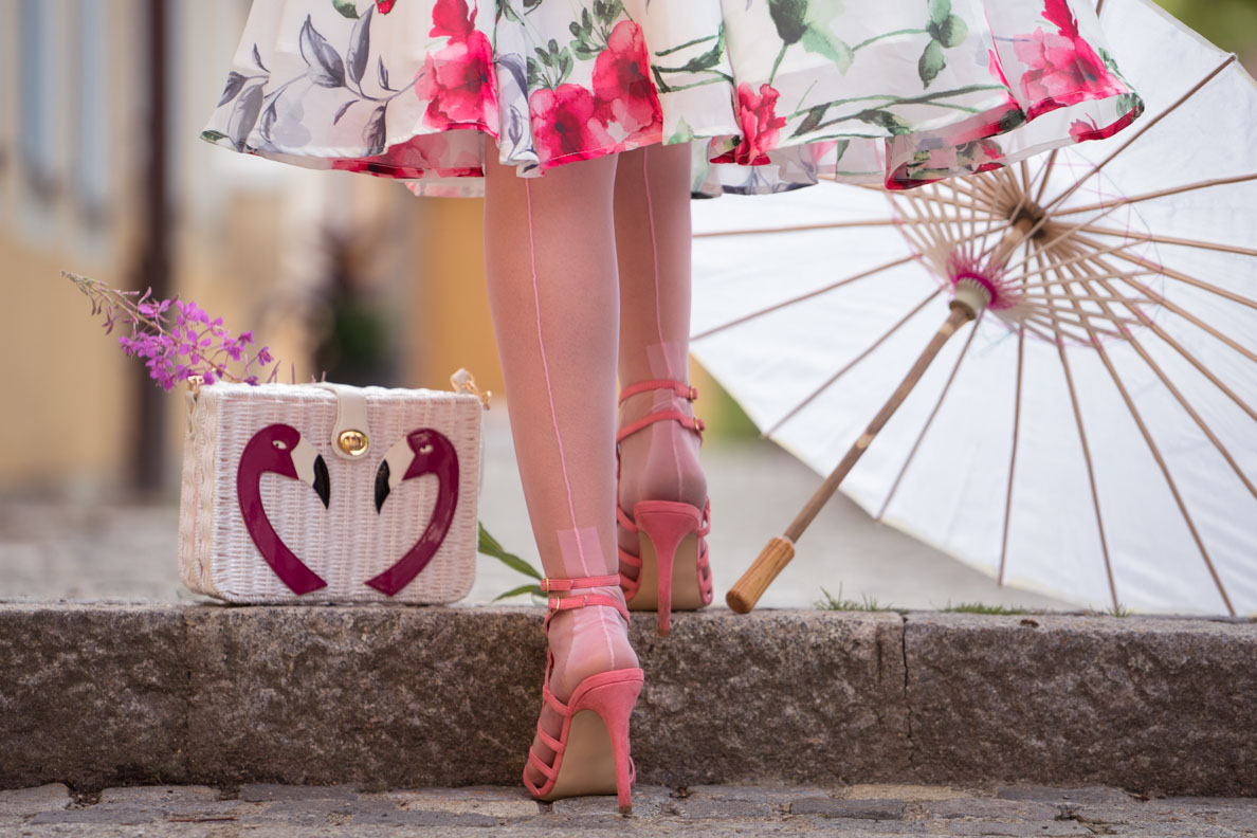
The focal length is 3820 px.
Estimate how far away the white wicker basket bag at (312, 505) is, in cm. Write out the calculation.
Edges: (180, 492), (478, 492)
True span ~ 26.1 cm
Apparent span = 478 - 180 = 298 px
Distance = focal length * true span / apparent span = 3820 * 26.1 / 298 = 334.6 cm
